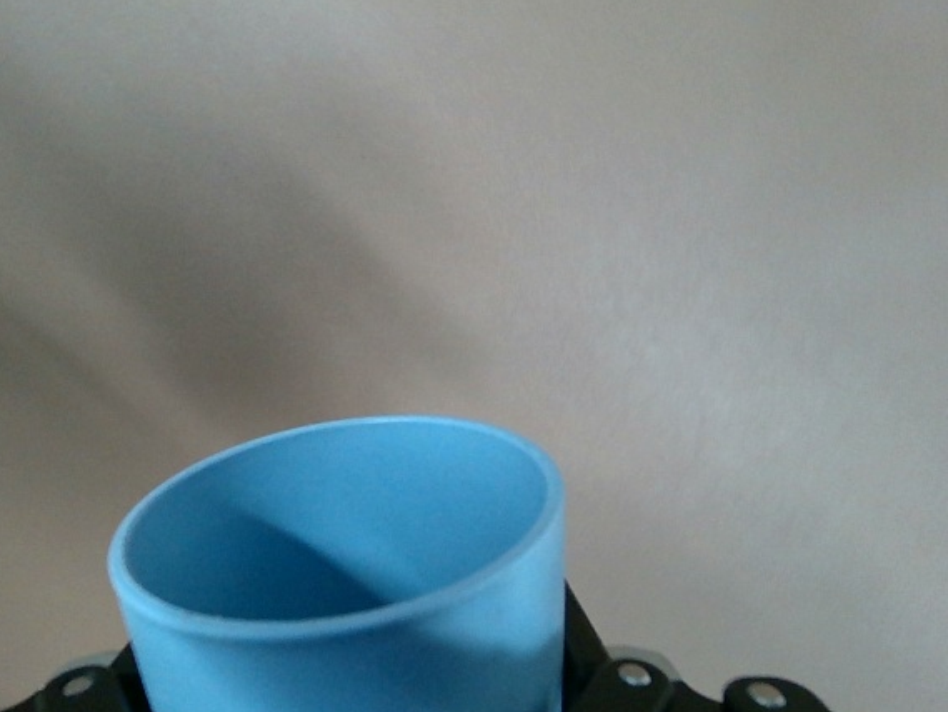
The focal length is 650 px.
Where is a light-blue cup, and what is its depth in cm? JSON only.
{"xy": [339, 589], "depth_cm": 15.5}
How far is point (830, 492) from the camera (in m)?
0.317
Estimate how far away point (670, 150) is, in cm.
29.2
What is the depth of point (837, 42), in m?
0.276
